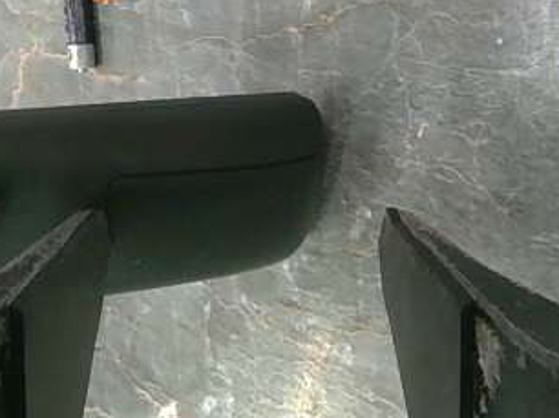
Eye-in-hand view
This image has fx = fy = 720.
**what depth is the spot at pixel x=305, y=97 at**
186 millimetres

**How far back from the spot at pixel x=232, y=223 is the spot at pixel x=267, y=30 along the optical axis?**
33 millimetres

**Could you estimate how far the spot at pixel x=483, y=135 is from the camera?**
159 millimetres

